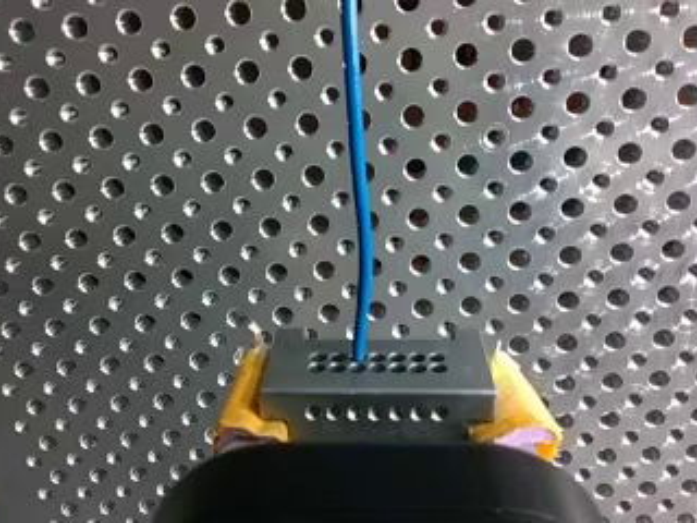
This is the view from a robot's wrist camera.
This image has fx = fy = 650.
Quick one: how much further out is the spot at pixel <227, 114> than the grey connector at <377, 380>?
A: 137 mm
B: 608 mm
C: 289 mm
A: 137 mm
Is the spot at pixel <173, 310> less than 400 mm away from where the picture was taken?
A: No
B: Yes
B: Yes
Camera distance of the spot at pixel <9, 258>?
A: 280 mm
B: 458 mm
A: 280 mm
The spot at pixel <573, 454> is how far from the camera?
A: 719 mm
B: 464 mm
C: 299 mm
C: 299 mm
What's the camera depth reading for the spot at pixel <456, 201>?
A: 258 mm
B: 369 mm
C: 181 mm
A: 258 mm
